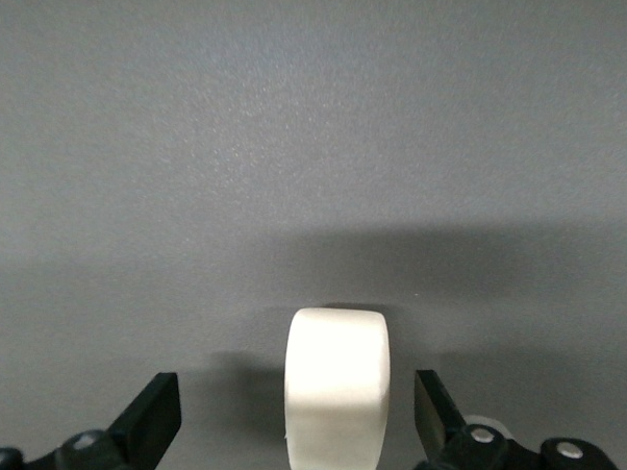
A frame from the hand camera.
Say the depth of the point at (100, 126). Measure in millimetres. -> 173 millimetres
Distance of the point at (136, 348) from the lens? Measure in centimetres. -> 18.1 centimetres
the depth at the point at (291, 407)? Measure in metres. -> 0.138 metres
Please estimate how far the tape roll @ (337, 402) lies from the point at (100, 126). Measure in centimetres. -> 14.7 centimetres
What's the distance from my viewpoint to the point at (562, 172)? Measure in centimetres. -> 15.5 centimetres
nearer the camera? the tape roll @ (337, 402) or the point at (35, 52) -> the tape roll @ (337, 402)
